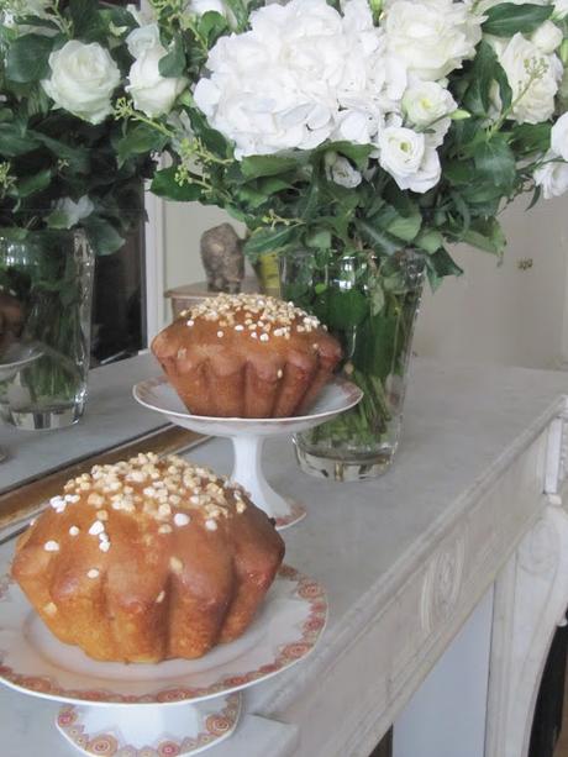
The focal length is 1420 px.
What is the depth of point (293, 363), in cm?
138.8
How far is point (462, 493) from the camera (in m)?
1.566
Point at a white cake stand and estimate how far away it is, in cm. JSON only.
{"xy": [251, 436], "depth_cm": 142.5}
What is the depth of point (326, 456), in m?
1.598
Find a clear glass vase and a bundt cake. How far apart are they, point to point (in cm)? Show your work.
Clear glass vase: at (367, 351), depth ~ 154.8 cm
Bundt cake: at (148, 561), depth ~ 103.7 cm
Gap across the image ~ 25.0 cm
Depth gap = 154.8 - 103.7 = 51.1 cm
Straight-line distance = sqrt(gap across the image**2 + depth gap**2) = sqrt(25.0**2 + 51.1**2) = 56.9 cm
